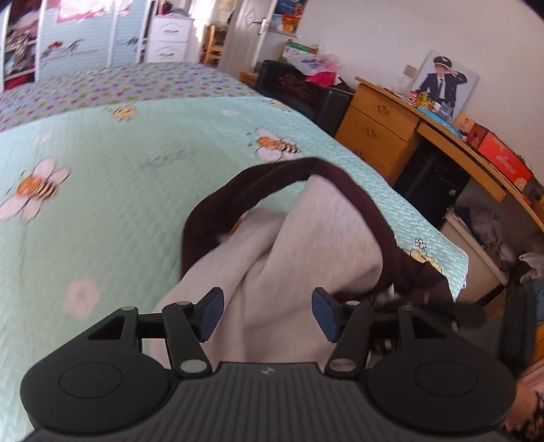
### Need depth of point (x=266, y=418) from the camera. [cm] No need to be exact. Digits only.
4

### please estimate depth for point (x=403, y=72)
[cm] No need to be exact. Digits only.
138

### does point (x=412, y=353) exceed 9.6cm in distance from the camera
no

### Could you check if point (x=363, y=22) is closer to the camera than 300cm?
yes

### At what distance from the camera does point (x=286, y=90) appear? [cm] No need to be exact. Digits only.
160

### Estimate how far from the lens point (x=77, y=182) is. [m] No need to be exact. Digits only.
0.34

